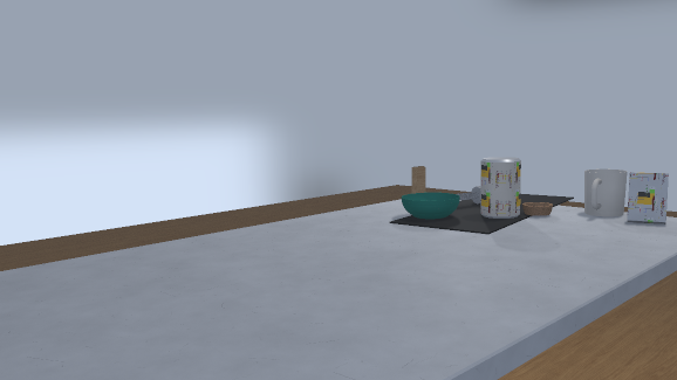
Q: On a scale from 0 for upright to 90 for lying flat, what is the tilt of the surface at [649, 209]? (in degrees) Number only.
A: 18
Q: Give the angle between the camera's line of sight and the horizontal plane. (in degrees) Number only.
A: 8
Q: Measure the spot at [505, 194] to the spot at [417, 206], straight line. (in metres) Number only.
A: 0.16
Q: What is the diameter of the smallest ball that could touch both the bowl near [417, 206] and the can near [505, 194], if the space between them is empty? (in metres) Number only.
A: 0.04
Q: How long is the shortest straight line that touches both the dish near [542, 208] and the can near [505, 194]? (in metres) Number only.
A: 0.01
